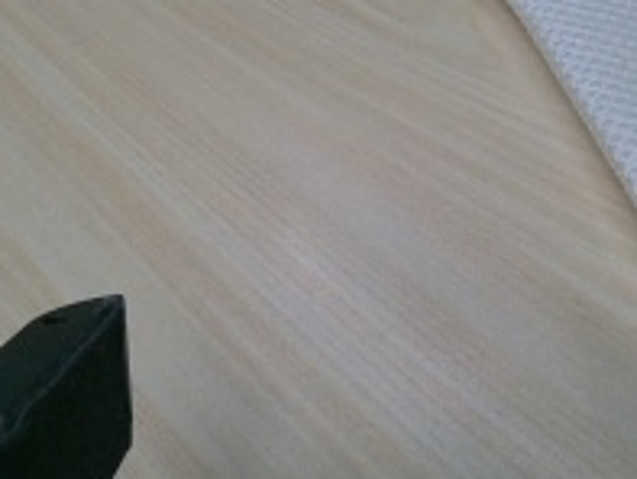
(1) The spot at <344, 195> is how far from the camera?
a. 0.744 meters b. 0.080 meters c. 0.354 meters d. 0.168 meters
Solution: d
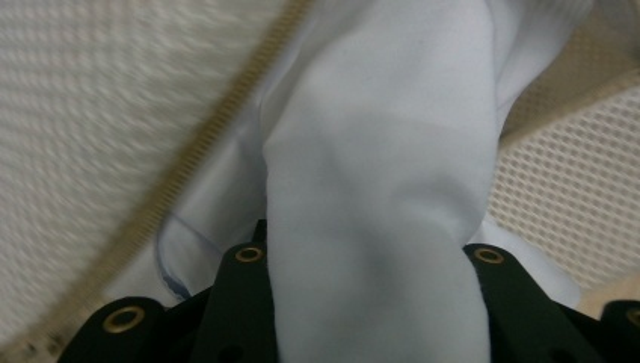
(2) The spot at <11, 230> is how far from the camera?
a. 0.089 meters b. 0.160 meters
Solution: b
